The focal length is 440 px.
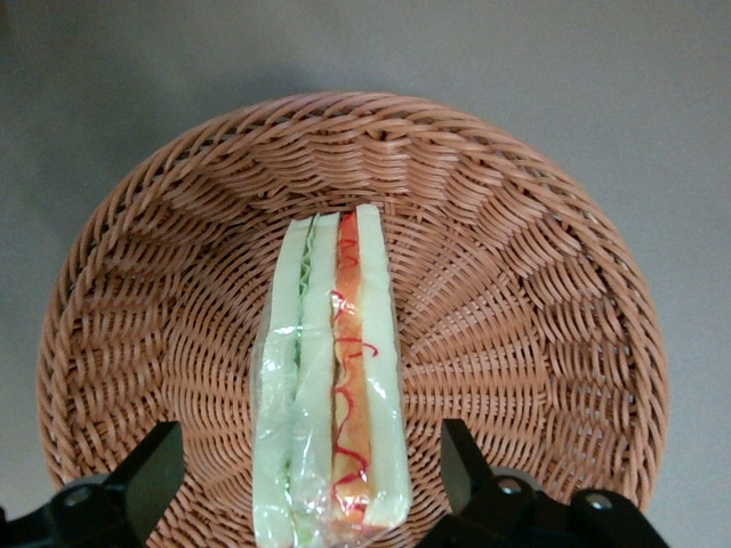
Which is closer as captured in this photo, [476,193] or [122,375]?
[476,193]

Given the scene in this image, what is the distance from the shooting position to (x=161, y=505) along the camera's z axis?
129 mm

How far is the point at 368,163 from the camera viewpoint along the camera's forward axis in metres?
0.214

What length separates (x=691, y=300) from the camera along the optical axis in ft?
0.808

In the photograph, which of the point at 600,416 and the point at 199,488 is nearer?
the point at 600,416

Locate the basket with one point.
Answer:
(536,285)

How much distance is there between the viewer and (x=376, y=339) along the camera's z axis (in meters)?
0.168

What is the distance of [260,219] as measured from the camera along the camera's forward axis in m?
0.238

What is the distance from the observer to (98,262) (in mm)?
201

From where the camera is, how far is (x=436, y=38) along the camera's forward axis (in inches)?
9.27

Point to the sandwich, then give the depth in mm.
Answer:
(334, 383), 156 mm

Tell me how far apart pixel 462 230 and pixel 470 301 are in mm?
39

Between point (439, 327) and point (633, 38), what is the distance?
182 mm

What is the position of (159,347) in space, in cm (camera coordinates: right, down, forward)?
(-11.9, 3.9, 25.1)

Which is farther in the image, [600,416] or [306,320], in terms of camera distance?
[600,416]

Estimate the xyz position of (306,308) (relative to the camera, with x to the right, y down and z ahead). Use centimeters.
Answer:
(-2.5, 1.2, 17.9)

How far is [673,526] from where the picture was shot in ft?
0.865

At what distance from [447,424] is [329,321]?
0.194 ft

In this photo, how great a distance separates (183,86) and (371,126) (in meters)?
0.125
